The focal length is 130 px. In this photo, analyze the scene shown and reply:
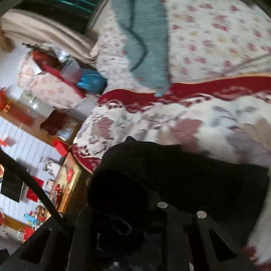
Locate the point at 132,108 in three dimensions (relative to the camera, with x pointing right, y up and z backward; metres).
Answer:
(-0.013, 0.144, -0.679)

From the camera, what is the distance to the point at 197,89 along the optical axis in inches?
15.08

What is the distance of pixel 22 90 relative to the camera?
4.508 feet

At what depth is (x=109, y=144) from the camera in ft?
2.097

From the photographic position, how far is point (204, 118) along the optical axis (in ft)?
0.915

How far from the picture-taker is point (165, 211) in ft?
0.235

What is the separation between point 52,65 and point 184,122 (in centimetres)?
135.8

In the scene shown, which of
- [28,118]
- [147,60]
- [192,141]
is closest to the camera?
[192,141]

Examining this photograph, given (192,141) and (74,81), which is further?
(74,81)

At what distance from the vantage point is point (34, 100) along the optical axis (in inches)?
61.23

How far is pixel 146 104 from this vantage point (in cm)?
59.7

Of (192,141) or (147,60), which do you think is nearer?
(192,141)

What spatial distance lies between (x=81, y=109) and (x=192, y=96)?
1.532 meters

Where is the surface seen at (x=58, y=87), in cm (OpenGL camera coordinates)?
(-94.6, 63.3, -132.9)

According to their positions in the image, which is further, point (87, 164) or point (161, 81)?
point (87, 164)

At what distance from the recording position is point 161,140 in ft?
1.132

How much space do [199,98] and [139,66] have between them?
358 millimetres

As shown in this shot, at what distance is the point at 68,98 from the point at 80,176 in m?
1.131

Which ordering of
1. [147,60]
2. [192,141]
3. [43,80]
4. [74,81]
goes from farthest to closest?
[43,80] → [74,81] → [147,60] → [192,141]

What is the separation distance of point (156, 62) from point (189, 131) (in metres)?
0.351

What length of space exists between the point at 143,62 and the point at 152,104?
0.213 metres

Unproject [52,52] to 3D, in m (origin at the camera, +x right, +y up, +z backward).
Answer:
(-0.832, 0.907, -0.916)

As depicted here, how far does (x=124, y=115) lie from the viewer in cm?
67.8
